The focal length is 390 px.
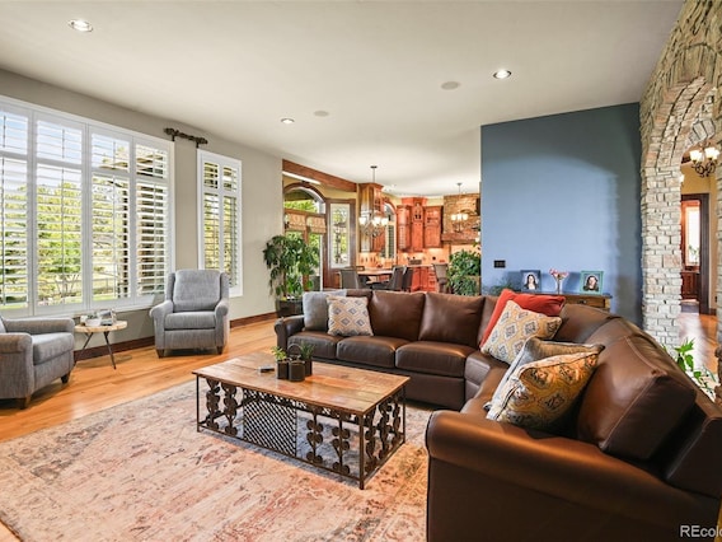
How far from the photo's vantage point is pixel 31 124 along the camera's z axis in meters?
4.06

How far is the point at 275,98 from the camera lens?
458cm

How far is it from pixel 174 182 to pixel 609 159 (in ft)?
19.1

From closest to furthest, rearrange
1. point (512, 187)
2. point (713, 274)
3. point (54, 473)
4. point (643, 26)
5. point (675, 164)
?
point (54, 473), point (643, 26), point (675, 164), point (512, 187), point (713, 274)

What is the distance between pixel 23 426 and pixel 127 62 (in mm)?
3279

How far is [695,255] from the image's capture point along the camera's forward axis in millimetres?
9132

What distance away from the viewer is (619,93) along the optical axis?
450 centimetres

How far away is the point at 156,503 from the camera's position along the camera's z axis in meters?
1.91

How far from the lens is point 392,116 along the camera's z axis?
5232 mm

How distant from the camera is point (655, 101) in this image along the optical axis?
3.91 meters

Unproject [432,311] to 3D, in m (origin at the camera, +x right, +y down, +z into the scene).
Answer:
(0.66, 0.37, 3.58)

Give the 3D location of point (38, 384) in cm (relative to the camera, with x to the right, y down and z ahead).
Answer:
(-269, 95, 317)

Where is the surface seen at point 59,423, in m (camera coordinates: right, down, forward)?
(-2.23, 1.12, 2.82)

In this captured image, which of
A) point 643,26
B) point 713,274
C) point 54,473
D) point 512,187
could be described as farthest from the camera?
point 713,274

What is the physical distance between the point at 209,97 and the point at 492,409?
4.57 m

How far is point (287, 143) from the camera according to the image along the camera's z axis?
6421mm

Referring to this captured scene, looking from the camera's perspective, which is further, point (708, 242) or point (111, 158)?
point (708, 242)

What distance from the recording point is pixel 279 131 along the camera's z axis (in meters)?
5.83

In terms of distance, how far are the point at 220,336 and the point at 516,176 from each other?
14.8 feet

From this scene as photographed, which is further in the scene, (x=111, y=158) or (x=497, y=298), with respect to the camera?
(x=111, y=158)

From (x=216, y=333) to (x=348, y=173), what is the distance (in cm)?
529

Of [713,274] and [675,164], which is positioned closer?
[675,164]

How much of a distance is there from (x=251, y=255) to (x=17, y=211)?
10.8ft
